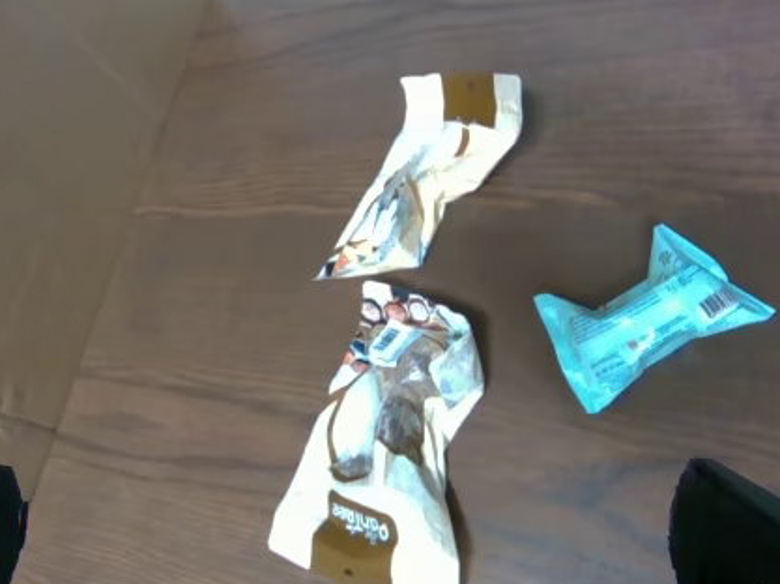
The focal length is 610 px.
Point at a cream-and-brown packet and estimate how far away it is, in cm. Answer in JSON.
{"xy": [461, 130], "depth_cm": 48.6}
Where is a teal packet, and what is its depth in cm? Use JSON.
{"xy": [685, 306], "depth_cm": 37.6}
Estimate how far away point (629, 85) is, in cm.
49.5
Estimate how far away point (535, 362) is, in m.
0.441
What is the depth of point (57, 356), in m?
0.627
